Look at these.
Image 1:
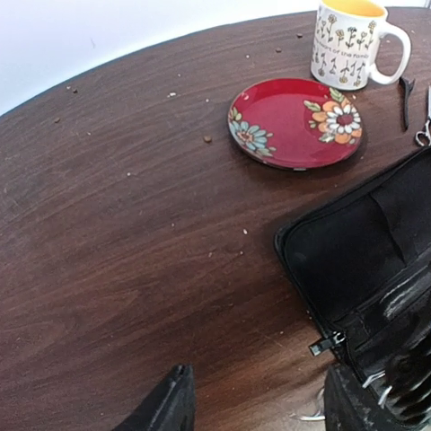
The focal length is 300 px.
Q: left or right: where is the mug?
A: right
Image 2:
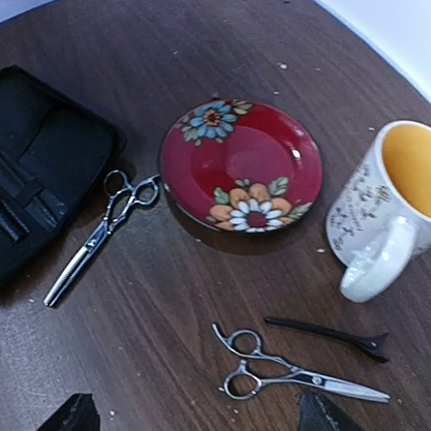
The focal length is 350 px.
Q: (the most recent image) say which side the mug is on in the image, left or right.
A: right
